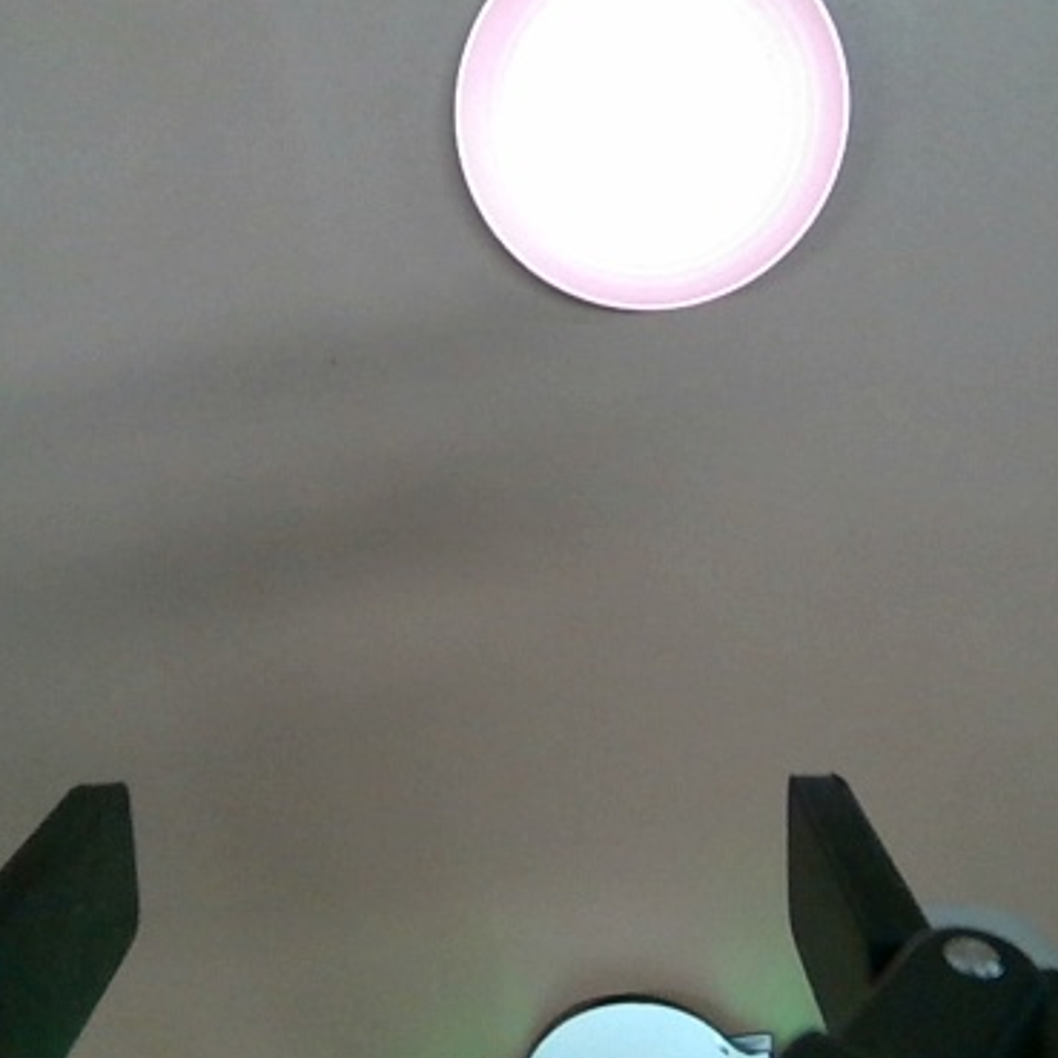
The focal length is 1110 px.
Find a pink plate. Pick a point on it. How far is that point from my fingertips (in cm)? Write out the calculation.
Where the fingertips would meet: pixel (461, 795), depth ≈ 16.4 cm
Pink plate: pixel (655, 104), depth ≈ 56.9 cm
Forward = object depth - fingertip depth = 56.9 - 16.4 = 40.5 cm
Right of the fingertips ≈ 7.3 cm
Down from the fingertips ≈ -20.7 cm
Total distance = √(forward² + right² + down²) = √(40.5² + 7.3² + (-20.7)²) = 46.1 cm
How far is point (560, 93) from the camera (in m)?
0.569
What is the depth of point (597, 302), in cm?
59.9
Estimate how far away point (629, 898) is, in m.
0.683
